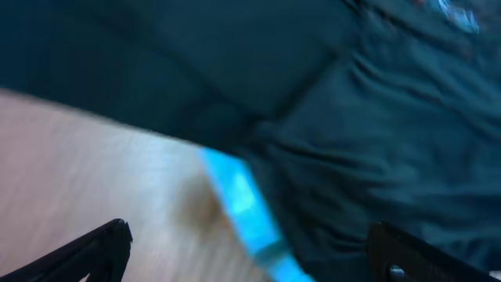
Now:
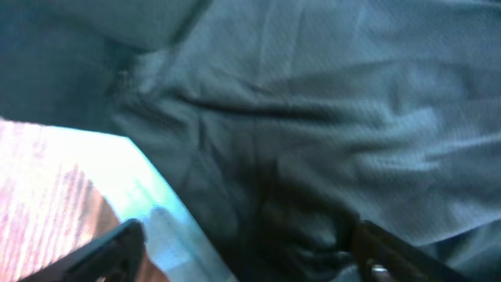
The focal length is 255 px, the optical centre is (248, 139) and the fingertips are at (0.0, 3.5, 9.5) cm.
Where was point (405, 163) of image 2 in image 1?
[395, 196]
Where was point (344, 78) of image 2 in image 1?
[362, 144]
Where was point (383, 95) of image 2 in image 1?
[384, 156]
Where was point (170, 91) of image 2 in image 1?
[273, 140]
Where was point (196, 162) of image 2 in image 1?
[277, 178]
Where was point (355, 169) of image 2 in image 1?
[365, 196]
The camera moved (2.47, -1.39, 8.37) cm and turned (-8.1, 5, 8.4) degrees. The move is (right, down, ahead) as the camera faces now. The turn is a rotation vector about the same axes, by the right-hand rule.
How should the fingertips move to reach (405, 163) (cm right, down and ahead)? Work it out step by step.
In image 1: (395, 196)
Lens distortion: small
With the camera's turn undone = (395, 196) rotated by (8.1, -5, -8.4) degrees = (369, 138)
Parallax in x = 369 - 405 = -36 px
Pixels from centre = 369 - 248 = 121 px
Depth = (focal length · move right - pixels from centre · move ahead) / parallax = (255 · 2.47 - 121 · 8.37) / (-36) = (629.85 - 1012.77) / (-36) = -382.92 / (-36) = 10.6 cm
Right of the camera = (x - centre x) · depth / focal length = (405 - 248) · 10.6 / 255 = 6.5 cm
Down from the camera = (y - centre y) · depth / focal length = (163 - 139) · 10.6 / 255 = 1.0 cm
From the fingertips = (right, down, depth) - fingertips = (6.5, 1.0, 10.6) - (0.0, 3.5, 9.5) = (6.5, -2.5, 1.1) cm
Is that point where the fingertips would close? no
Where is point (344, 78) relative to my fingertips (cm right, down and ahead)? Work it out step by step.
In image 1: (362, 144)
Lens distortion: small, but the parallax is too slight for a reliable depth
Depth by eye ≈ 10.3 cm
Right of the camera = (x - centre x) · depth / focal length = (344 - 248) · 10.3 / 255 = 3.9 cm
Down from the camera = (y - centre y) · depth / focal length = (78 - 139) · 10.3 / 255 = -2.5 cm
From the fingertips = (right, down, depth) - fingertips = (3.9, -2.5, 10.3) - (0.0, 3.5, 9.5) = (3.9, -6.0, 0.8) cm
Is that point where the fingertips would close? no
